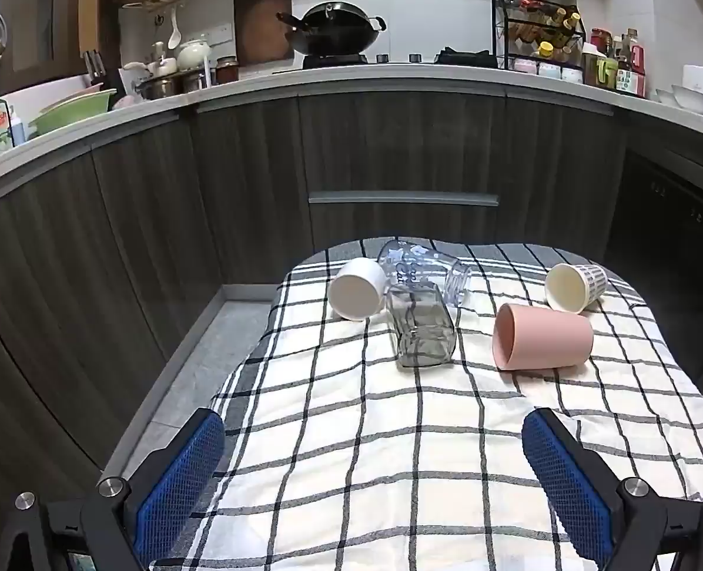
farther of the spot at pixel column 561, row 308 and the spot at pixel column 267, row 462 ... the spot at pixel column 561, row 308
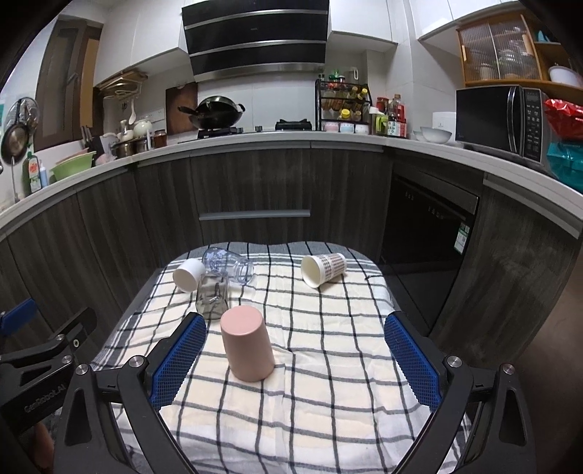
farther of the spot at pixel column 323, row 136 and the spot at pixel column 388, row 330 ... the spot at pixel column 323, row 136
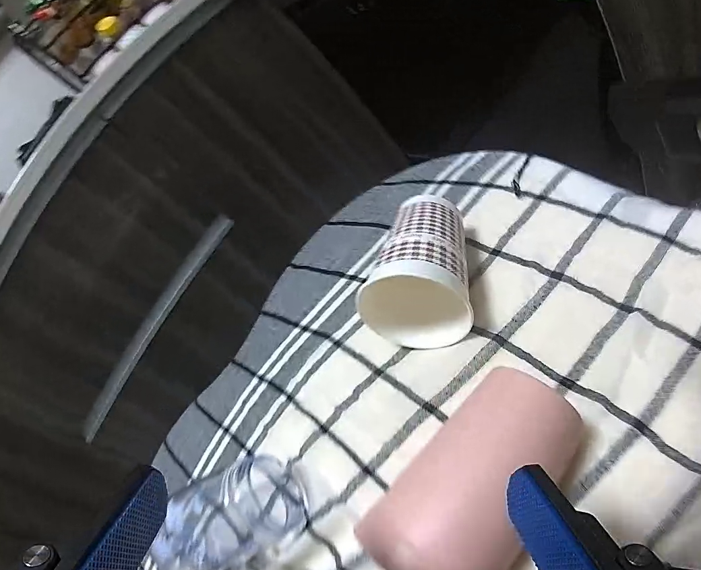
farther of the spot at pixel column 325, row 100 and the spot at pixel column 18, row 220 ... the spot at pixel column 325, row 100
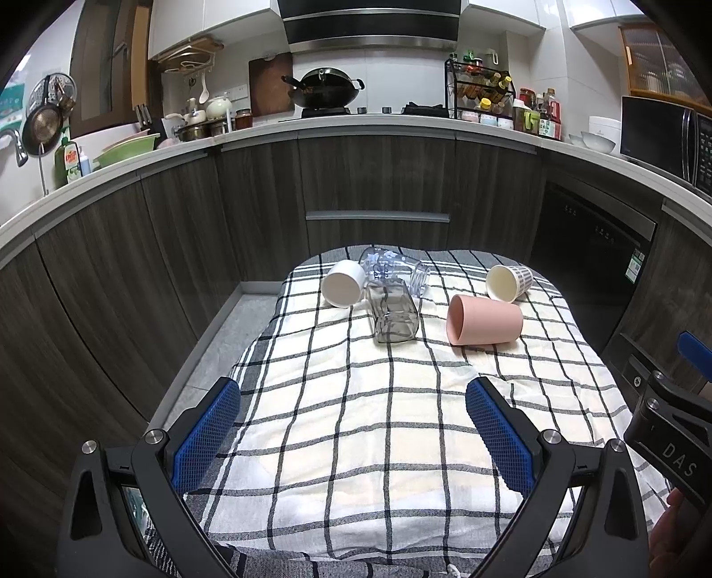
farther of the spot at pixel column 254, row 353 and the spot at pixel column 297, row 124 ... the spot at pixel column 297, row 124
